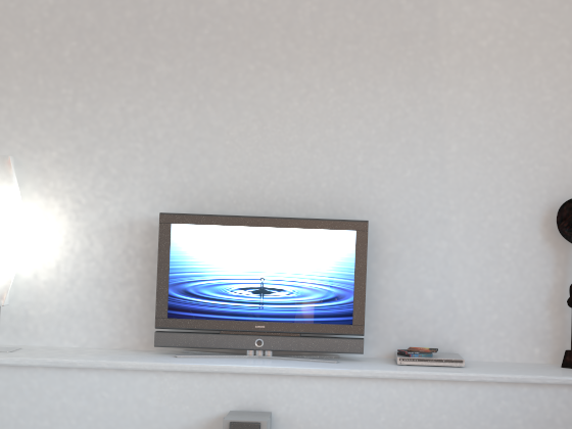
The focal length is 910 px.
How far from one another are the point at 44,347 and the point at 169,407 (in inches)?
43.1

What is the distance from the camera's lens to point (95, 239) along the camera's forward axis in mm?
6248

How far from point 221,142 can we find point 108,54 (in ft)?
3.15

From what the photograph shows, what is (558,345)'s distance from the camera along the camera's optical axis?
236 inches

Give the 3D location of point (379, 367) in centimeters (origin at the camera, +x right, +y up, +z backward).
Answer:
(58, -95, -559)

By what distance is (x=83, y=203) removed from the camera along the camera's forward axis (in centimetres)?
626

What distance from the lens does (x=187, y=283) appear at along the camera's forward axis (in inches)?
234

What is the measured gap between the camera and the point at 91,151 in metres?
6.27

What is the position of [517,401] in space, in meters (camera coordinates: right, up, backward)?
(1.41, -1.15, -5.42)

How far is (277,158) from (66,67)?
1.54 metres

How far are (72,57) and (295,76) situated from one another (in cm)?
151

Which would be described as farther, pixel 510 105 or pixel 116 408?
pixel 510 105

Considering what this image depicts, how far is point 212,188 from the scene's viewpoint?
6208mm

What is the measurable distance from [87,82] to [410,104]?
2187 mm

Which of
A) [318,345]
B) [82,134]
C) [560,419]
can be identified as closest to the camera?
[560,419]

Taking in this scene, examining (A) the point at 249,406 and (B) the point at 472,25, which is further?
(B) the point at 472,25

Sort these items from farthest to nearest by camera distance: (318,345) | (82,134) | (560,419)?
(82,134) > (318,345) > (560,419)

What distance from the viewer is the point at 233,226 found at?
5.94m

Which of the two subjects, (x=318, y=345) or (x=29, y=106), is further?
(x=29, y=106)

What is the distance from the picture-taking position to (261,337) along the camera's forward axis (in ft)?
19.4

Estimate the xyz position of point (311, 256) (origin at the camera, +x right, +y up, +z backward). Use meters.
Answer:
(0.16, -0.28, -5.90)

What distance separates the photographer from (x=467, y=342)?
19.8 ft

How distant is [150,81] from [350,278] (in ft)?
6.27
